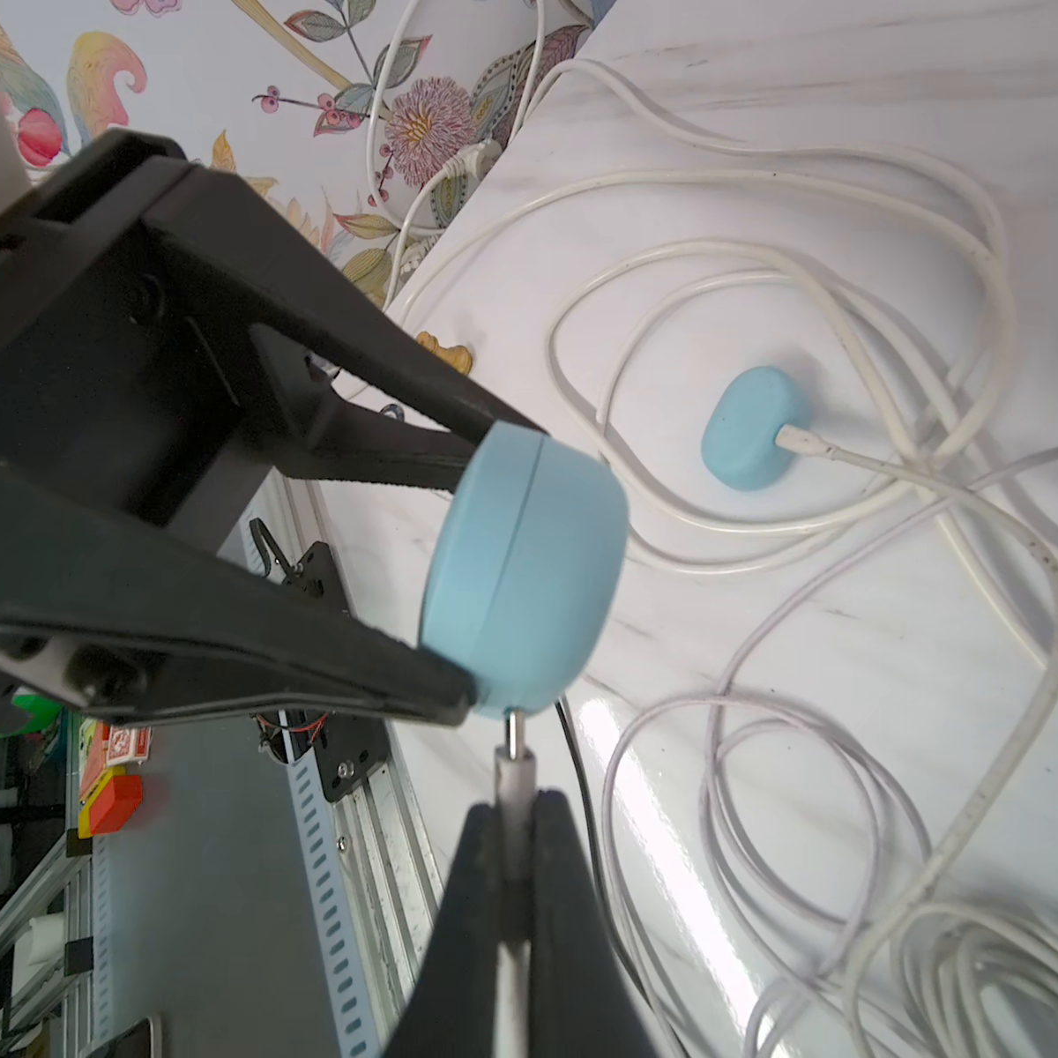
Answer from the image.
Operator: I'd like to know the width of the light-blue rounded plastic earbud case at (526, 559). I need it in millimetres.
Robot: 26 mm
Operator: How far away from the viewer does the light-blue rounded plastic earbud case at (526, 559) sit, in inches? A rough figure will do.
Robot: 3 in
